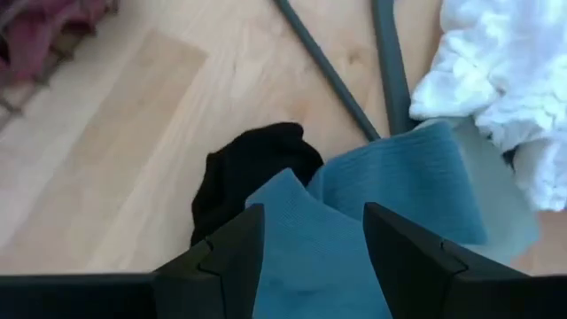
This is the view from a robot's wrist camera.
[request] Determine if the blue-grey cloth at (399,178) is positioned left of the end effector.
[reply] No
[request] How should I move, left or right, to get my gripper in line with the small black cloth at (252,168)?
[reply] Relative to my fingers, the small black cloth at (252,168) is on my left.
[request] Looking down the gripper's axis, how far ahead of the tips is the blue-grey cloth at (399,178)?
[reply] In the gripper's forward direction, the gap from the tips to the blue-grey cloth at (399,178) measures 9cm.
[request] How far should I advance the hand so its fingertips are level with the small black cloth at (252,168)?
[reply] The forward offset of the small black cloth at (252,168) from the gripper's fingertips along the tool axis is 8cm.
